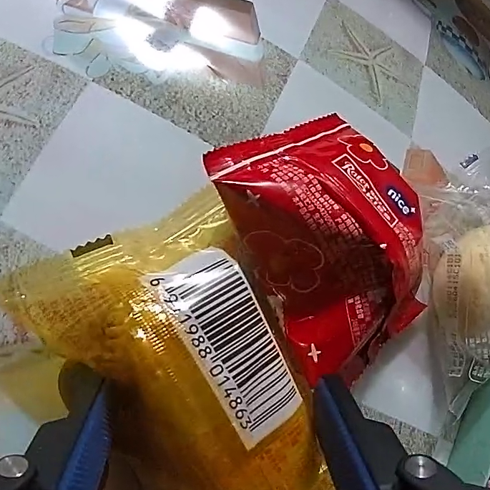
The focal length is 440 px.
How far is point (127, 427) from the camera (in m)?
0.123
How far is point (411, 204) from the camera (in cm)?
14.0
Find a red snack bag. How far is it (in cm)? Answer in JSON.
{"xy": [321, 250], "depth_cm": 12.8}
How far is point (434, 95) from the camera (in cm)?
20.7
